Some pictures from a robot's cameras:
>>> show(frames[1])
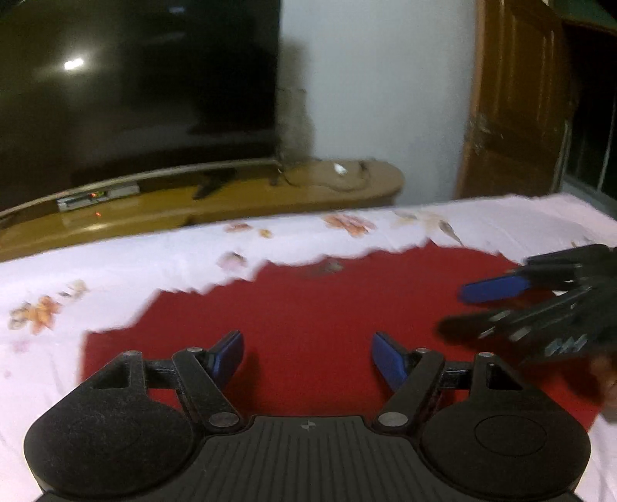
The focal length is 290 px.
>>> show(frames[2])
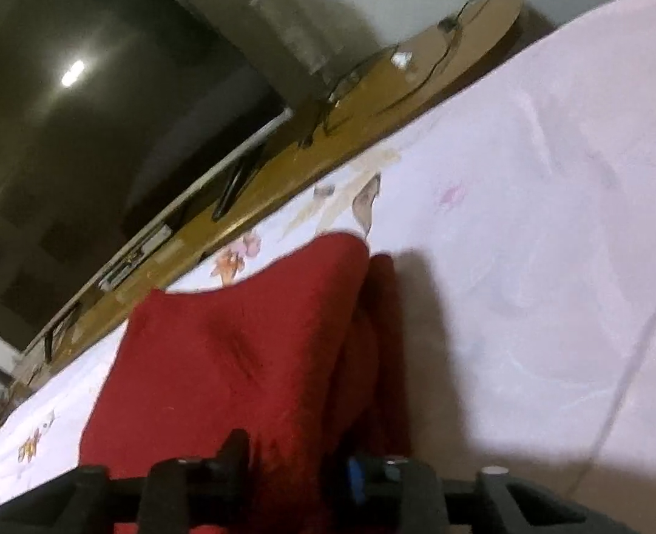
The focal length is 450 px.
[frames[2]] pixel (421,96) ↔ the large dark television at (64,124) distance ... 69.9 centimetres.
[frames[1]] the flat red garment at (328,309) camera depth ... 22.9 centimetres.
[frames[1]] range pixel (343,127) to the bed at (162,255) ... 95.5 centimetres.
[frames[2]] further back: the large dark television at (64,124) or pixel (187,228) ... Pixel (187,228).
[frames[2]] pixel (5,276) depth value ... 103.1 centimetres.
